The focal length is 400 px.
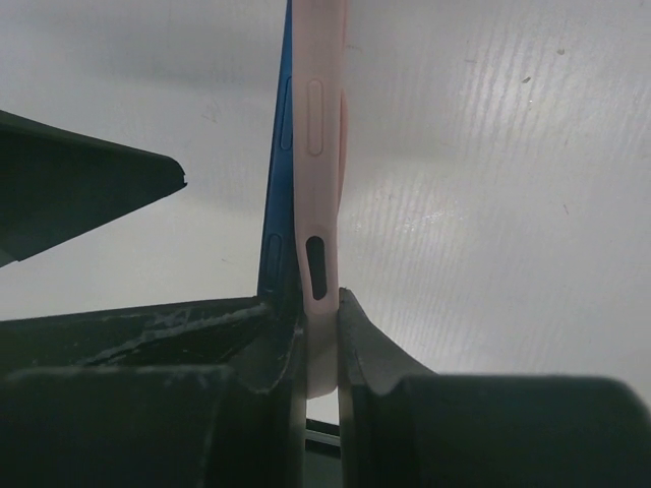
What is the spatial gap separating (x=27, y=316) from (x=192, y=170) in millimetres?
219

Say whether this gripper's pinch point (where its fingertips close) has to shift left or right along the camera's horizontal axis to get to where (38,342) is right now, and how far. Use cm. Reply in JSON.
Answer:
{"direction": "left", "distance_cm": 5.2}

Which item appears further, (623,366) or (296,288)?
(623,366)

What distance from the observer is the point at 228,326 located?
0.102 meters

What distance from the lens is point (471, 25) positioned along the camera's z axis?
19.1cm

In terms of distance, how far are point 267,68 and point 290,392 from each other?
195 mm

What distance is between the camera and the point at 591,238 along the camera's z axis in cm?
22.4

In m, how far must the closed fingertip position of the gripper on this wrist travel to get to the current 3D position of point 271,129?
0.120

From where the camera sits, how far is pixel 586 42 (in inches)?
7.33

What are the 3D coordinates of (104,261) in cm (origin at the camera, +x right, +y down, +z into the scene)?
(-16.4, 1.5, 29.3)

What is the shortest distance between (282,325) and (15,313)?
0.345m

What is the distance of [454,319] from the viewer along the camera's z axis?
0.856 ft

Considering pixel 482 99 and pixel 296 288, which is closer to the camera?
pixel 296 288

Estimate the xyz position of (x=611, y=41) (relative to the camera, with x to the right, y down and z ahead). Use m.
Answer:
(0.134, -0.093, 0.184)

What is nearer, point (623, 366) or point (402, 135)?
point (402, 135)

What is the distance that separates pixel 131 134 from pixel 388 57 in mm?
162

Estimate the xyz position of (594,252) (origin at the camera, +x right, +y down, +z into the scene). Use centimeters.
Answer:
(15.7, 0.7, 22.8)

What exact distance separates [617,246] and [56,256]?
1.250ft

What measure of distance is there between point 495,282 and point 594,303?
0.202 feet

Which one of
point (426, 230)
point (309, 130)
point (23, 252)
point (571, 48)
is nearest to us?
point (309, 130)

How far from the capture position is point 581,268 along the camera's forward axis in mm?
233

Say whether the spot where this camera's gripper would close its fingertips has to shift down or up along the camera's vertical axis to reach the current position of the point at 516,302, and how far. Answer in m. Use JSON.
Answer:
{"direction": "down", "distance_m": 0.021}

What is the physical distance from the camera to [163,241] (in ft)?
0.906

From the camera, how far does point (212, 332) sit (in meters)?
0.098

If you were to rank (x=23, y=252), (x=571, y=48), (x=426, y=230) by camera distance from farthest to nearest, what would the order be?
(x=426, y=230), (x=571, y=48), (x=23, y=252)

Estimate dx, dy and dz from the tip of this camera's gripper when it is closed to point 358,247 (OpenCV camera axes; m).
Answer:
(0.023, -0.014, 0.102)

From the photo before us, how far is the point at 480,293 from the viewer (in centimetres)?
25.0
